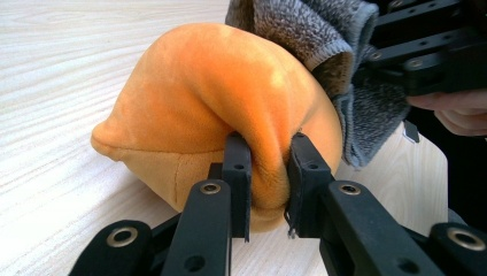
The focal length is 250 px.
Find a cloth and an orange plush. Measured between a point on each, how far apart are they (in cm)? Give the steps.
Cloth: pixel (322, 29), depth: about 12.8 cm
Orange plush: pixel (217, 83), depth: about 8.7 cm
Offset across the image: about 6.2 cm
Depth offset = 12.8 - 8.7 = 4.1 cm
Straight-line distance = sqrt(offset across the image^2 + depth offset^2) = sqrt(6.2^2 + 4.1^2) = 7.4 cm
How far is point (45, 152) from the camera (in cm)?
16.0
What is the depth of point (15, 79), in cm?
18.7
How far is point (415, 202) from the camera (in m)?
0.269
